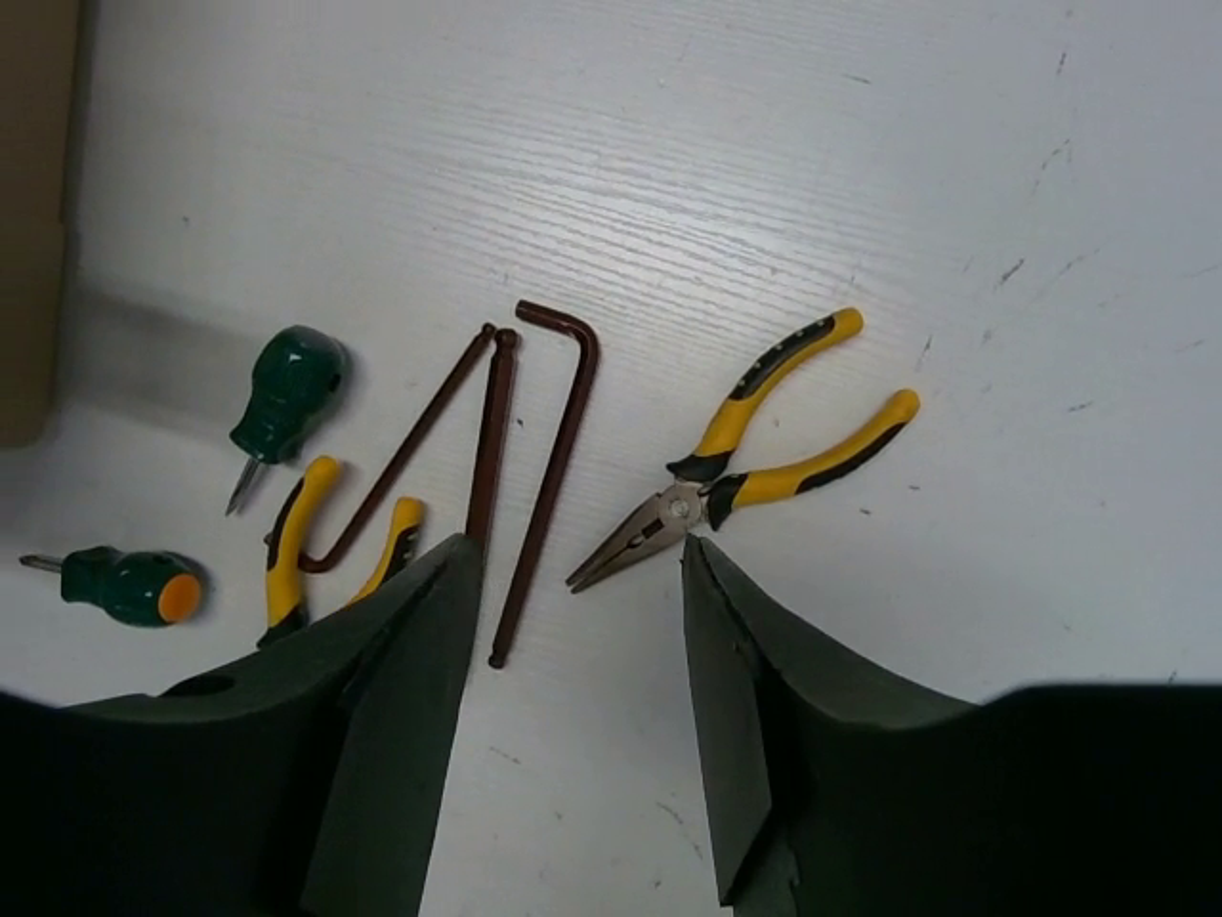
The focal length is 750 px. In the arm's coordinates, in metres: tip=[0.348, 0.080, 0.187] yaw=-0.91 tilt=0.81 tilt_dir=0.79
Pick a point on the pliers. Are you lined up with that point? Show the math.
Pliers: pixel (701, 495)
Spot straight below the gripper: (649, 475)
Offset right in the picture ≈ 0.023 m
Offset up in the picture ≈ -0.008 m
Picture right, in the arm's axes = (cos(yaw), sin(yaw)) = (cos(-0.91), sin(-0.91)) = (0.614, -0.790)
Picture up, in the arm's axes = (-sin(yaw), cos(yaw)) = (0.790, 0.614)
Move = offset right × picture right + offset up × picture up = 0.023 × (0.614, -0.790) + (-0.008) × (0.790, 0.614) = (0.008, -0.023) m
Target = tip + move = (0.348, 0.080) + (0.008, -0.023) = (0.356, 0.057) m
Length of the move = √(0.008² + (-0.023)²) = 0.024 m
Lined up (within 0.02 m)? 0.024 ≥ 0.02, so no
